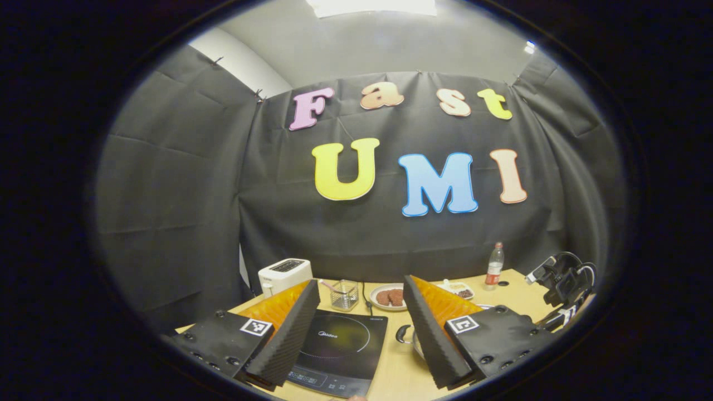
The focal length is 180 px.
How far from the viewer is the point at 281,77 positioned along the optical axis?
6.564 ft

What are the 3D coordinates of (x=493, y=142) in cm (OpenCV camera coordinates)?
(77.5, -39.6, 73.6)

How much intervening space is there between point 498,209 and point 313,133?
1.13m

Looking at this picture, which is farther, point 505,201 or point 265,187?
point 265,187

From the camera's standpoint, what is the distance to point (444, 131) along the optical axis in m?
0.81

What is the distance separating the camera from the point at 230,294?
2.263 feet

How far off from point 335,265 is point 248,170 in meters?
0.86

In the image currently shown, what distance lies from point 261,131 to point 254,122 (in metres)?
0.15

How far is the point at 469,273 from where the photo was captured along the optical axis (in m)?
0.71

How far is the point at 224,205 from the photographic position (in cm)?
81.7

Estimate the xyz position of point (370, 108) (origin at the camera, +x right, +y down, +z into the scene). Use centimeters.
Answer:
(7.9, -63.6, 90.9)

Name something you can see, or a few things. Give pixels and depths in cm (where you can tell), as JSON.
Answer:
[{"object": "cooktop", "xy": [345, 345]}, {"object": "white toaster", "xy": [284, 273], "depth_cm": 55.1}]

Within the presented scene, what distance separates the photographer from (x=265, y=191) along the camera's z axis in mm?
953

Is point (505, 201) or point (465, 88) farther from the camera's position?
point (465, 88)

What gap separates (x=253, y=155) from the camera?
992 mm

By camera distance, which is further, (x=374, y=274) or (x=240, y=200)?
(x=240, y=200)

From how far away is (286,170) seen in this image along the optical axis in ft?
3.11

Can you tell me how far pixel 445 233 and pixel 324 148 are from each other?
79.2 centimetres
